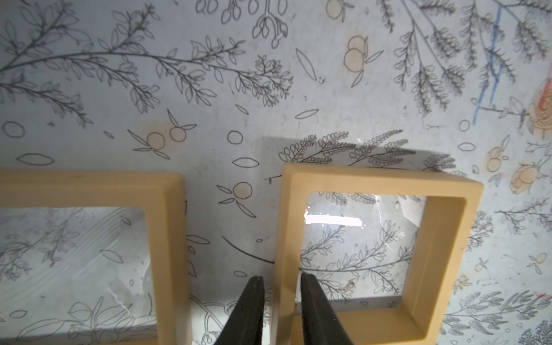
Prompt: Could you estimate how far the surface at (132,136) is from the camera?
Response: 8 cm

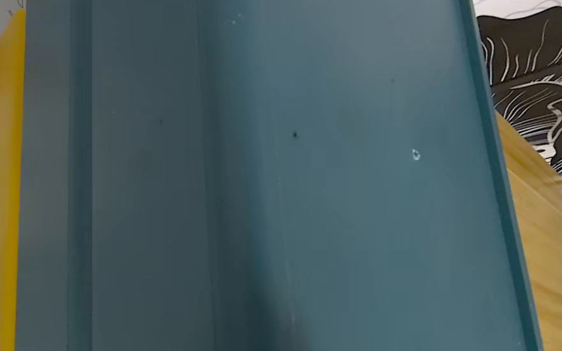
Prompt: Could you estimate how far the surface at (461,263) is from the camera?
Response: 19 cm

